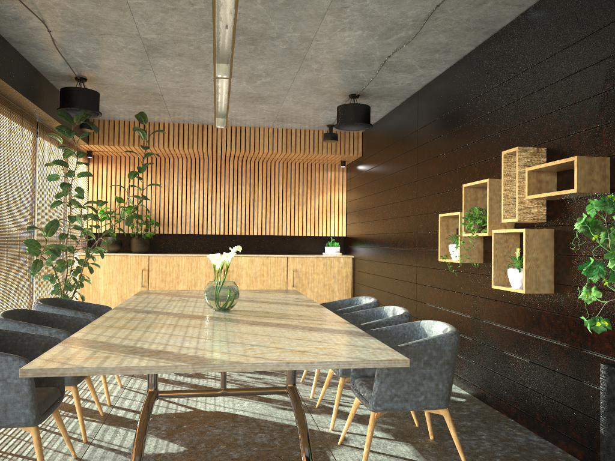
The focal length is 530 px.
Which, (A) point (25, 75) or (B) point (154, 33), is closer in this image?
(B) point (154, 33)

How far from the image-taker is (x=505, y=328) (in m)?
4.71

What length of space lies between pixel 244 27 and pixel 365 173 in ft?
15.4

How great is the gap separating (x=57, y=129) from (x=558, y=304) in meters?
5.92

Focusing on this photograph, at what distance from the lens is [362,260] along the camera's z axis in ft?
30.8

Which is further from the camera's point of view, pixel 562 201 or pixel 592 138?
pixel 562 201

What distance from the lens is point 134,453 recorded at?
2743 mm

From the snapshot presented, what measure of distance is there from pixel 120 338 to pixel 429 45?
13.3 feet

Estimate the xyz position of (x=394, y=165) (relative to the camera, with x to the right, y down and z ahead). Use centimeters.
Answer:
(127, -95, 775)

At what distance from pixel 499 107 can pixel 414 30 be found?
3.50 feet

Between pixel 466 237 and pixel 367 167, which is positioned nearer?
pixel 466 237

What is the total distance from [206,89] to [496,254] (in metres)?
4.36

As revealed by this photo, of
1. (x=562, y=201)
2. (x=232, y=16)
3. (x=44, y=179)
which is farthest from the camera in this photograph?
(x=44, y=179)

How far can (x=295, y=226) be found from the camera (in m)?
10.4

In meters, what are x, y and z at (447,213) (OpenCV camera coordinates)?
(1.42, -0.17, 5.38)

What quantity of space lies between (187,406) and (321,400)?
1228mm

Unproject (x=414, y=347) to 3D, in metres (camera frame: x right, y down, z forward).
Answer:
(0.69, 0.75, 3.44)

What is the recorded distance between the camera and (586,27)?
3744mm

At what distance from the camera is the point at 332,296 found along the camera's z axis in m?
9.91

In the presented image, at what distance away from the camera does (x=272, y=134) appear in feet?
30.3

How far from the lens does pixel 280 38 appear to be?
17.0 feet

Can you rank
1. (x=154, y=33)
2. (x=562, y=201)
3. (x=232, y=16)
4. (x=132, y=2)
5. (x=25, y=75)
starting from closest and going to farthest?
(x=232, y=16) < (x=562, y=201) < (x=132, y=2) < (x=154, y=33) < (x=25, y=75)

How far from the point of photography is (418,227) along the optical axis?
679 cm
